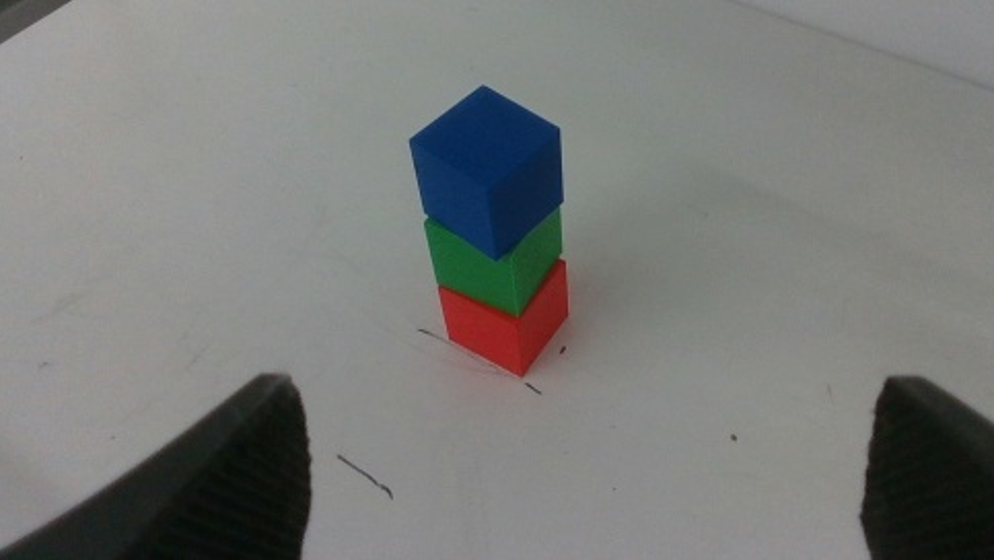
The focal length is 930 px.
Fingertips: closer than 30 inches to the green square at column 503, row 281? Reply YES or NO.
YES
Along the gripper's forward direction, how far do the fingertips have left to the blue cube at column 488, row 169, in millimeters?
283
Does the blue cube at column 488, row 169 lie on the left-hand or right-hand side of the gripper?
left
